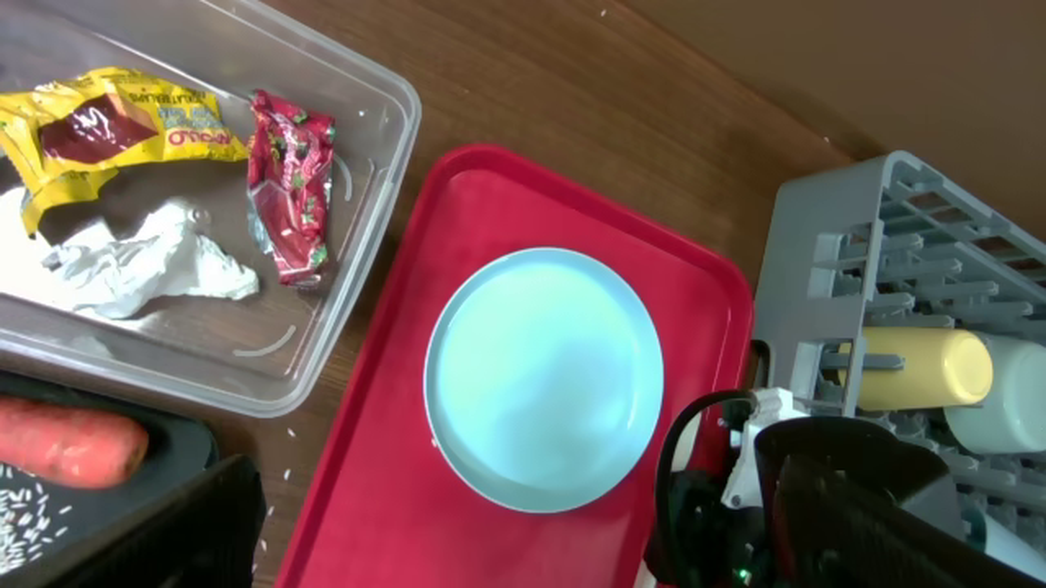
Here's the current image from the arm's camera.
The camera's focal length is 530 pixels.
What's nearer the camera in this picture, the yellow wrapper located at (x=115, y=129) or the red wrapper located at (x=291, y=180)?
It's the yellow wrapper.
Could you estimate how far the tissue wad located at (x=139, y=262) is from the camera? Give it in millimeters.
Estimated at 295 millimeters.
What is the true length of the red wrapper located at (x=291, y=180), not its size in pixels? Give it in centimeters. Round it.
My estimate is 11 centimeters.
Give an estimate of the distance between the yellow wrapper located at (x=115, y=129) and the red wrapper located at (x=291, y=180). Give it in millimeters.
It's about 89 millimeters.
